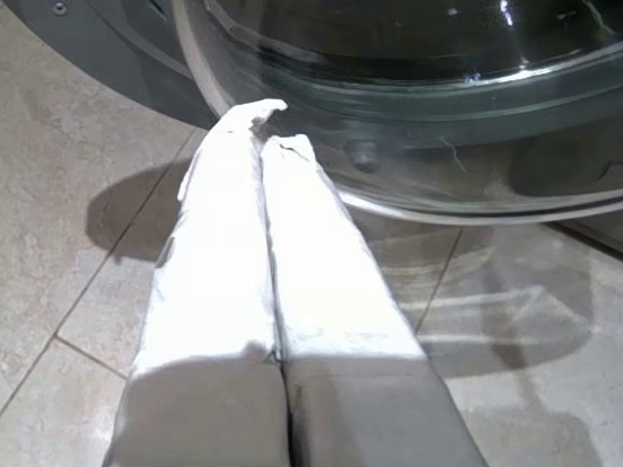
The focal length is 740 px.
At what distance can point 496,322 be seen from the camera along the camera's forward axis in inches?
31.86

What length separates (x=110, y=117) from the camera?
2.776 ft

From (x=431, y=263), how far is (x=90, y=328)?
1.221ft

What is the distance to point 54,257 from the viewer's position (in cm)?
76.0

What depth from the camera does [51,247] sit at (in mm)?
763

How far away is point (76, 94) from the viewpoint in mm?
856

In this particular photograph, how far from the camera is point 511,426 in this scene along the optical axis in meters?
0.761

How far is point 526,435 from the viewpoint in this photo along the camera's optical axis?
0.760 m

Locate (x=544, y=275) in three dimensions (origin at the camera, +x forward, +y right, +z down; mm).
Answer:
(838, 243, 44)

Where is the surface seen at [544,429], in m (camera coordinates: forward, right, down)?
(0.765, 0.219, 0.188)

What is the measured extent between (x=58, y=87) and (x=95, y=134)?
0.286ft

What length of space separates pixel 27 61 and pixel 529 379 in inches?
26.63

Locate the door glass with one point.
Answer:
[541,1]

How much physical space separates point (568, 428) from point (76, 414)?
47.6 centimetres

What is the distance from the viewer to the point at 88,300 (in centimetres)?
74.5
